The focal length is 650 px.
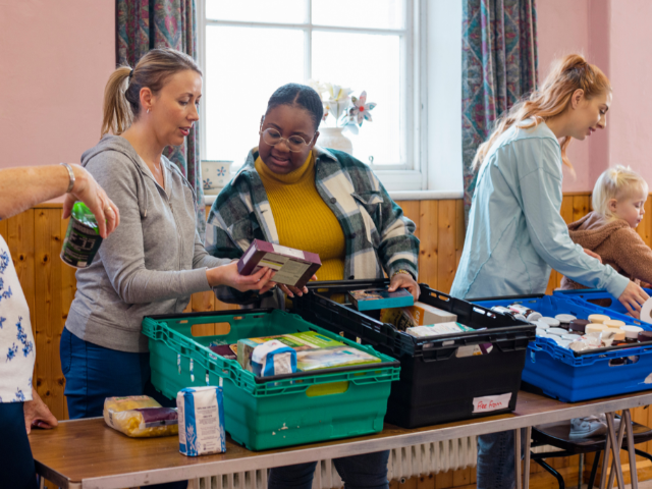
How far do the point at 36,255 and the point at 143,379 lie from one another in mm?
1002

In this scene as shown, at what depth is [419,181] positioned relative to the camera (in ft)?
11.2

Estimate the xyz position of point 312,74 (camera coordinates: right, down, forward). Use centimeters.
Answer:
(-7, -84, 323)

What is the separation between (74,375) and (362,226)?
0.86m

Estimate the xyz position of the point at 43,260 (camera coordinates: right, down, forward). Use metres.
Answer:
(-1.04, 0.06, 2.39)

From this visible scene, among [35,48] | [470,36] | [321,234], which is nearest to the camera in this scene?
[321,234]

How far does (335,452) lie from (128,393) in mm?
615

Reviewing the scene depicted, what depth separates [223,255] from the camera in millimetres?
1857

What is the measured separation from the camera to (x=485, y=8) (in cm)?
296

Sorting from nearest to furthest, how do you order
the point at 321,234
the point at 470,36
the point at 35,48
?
the point at 321,234 → the point at 35,48 → the point at 470,36

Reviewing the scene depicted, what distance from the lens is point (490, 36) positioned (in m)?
2.98

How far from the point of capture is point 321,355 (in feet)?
4.23

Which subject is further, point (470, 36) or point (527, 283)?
point (470, 36)

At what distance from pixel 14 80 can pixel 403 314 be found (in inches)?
64.6

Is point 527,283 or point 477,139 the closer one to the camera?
point 527,283

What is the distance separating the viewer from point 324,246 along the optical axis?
1865mm

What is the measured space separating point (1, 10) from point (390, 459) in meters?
2.35

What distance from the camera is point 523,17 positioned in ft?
10.1

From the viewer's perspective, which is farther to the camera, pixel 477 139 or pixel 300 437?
pixel 477 139

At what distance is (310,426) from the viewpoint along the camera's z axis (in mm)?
1237

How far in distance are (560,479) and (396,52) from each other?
2.19 meters

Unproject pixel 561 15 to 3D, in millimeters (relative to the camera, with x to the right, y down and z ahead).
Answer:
(1206, -1169, 3318)

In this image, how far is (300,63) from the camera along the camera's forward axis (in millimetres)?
3224
